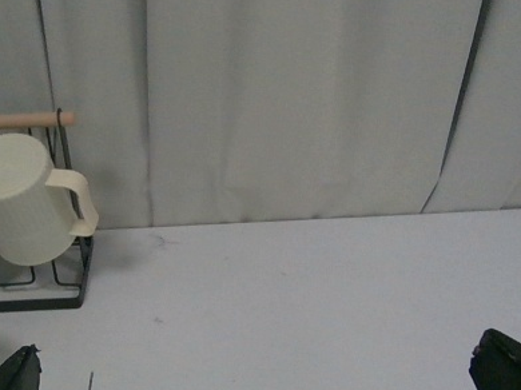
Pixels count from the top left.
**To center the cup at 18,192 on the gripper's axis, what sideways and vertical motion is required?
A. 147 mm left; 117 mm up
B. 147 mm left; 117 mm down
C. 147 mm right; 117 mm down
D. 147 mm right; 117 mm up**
B. 147 mm left; 117 mm down

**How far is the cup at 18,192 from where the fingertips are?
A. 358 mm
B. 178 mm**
A. 358 mm

